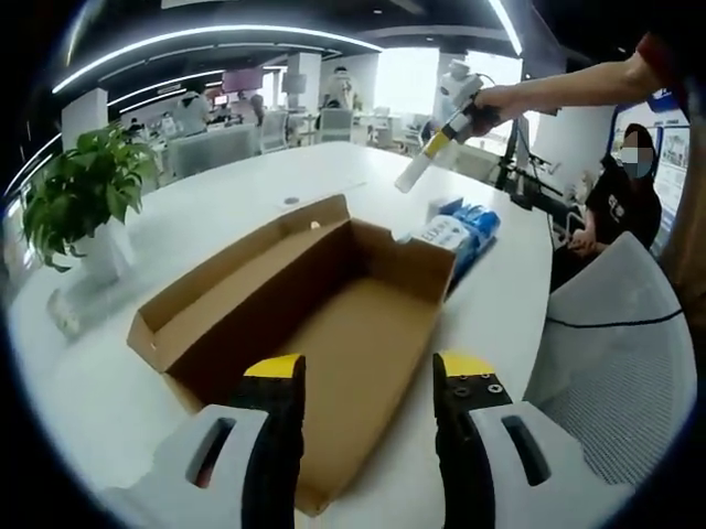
(1) What is the depth separation between point column 206, row 344 and point column 204, row 182, the farther of the two in cm? Roughly is fine. Write numbers in words.
Solution: fifty-three centimetres
(2) What's the depth of point column 173, row 152 in this frame in cm? Roughly is fine. Write numbers in words.
Solution: seventy-three centimetres
(3) How far does point column 284, row 64 lie from the point of view of this shot in cm? Roughly is fine. Write numbers in words.
Solution: four hundred twelve centimetres
(4) Are the camera and point column 314, row 62 separated by more than 290 centimetres?
Solution: yes
(5) What's the depth to point column 407, row 330 in cm? Roughly is fine. Write numbers in words.
Solution: twenty-eight centimetres
